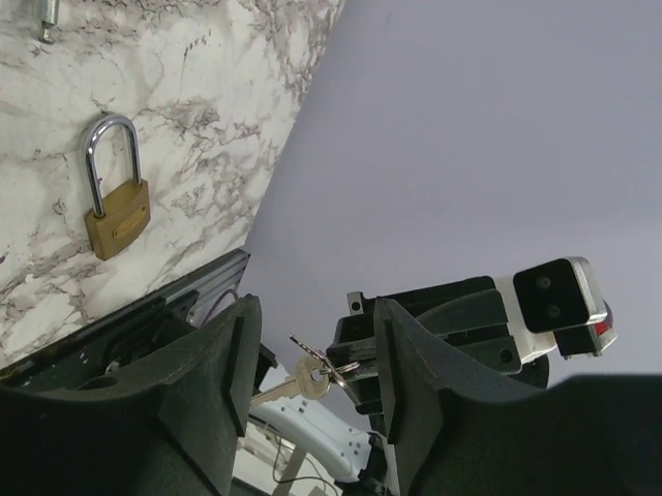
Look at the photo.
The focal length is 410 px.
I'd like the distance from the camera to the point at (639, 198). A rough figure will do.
0.69 metres.
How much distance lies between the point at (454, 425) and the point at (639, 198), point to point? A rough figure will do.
0.82 metres.
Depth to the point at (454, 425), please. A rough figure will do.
0.05 metres.
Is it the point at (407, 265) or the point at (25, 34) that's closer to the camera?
The point at (25, 34).
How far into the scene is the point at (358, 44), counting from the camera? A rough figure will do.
0.69 metres.
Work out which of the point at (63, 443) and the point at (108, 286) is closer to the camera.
The point at (63, 443).
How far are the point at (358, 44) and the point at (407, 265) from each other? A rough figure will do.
0.40 metres.
